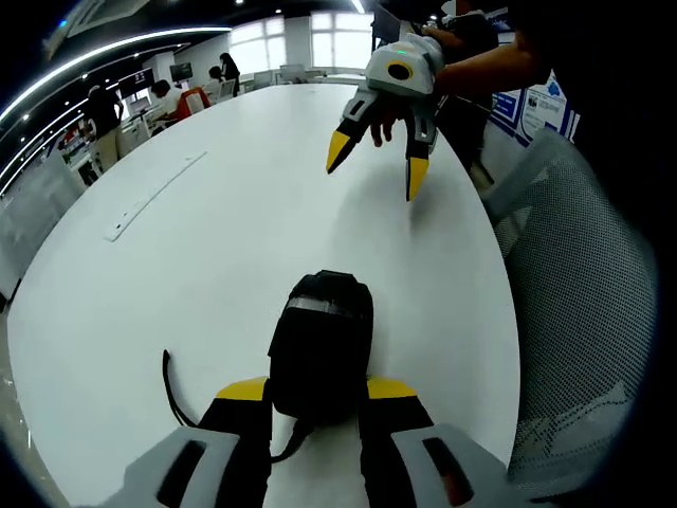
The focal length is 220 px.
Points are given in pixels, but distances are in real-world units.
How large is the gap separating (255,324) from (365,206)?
192 millimetres

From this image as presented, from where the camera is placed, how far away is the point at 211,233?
252 mm

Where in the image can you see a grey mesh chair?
(577,307)

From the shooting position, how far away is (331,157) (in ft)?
0.75

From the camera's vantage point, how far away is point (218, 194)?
0.997ft

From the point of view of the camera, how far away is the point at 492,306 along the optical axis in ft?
0.62

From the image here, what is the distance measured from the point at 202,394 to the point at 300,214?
0.728ft

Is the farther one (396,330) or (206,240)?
(206,240)

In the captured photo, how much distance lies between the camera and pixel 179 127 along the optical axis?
2.276ft

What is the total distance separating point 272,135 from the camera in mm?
450

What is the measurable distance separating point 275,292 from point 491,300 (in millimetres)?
223

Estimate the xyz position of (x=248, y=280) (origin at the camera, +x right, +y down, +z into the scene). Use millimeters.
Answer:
(-78, 11, 210)

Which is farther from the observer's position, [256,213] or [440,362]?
[256,213]

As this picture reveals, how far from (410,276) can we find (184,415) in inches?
9.56

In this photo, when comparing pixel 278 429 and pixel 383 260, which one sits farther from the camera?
pixel 383 260

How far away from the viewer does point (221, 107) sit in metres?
0.83

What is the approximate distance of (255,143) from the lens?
425mm

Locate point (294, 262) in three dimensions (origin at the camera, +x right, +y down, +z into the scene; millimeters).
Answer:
(-33, -6, 222)
